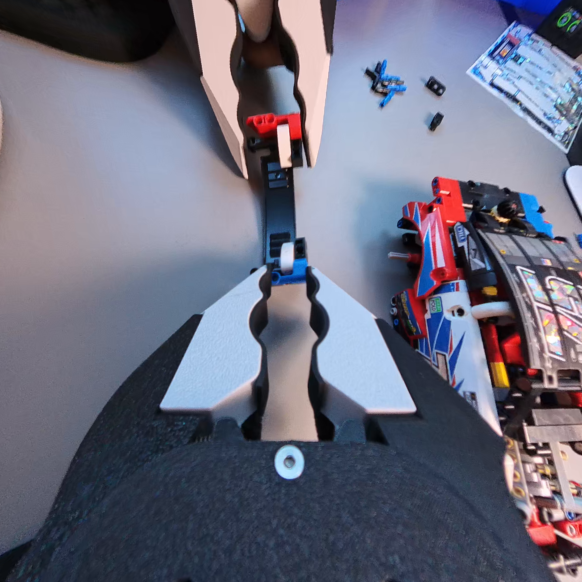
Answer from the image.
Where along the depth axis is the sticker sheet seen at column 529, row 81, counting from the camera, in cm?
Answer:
approximately 32.5 cm
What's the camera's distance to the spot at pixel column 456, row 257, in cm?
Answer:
approximately 15.9 cm
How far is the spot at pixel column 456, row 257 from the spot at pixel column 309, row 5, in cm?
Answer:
approximately 17.8 cm
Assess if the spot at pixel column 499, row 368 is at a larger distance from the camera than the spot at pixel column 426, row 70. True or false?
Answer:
false
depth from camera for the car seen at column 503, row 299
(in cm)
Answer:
approximately 14.3 cm
